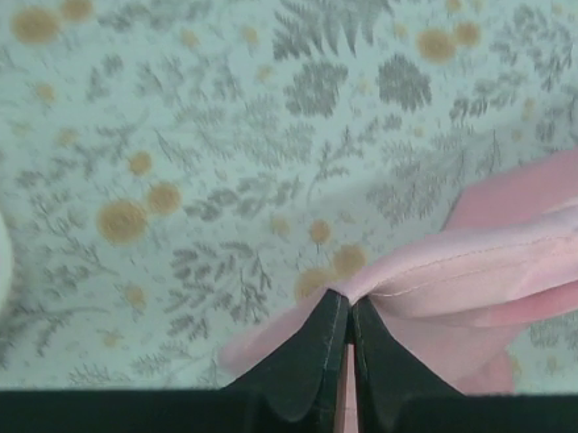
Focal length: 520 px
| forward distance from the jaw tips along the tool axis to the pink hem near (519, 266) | 1.3 centimeters. |
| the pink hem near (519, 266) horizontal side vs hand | Right. |
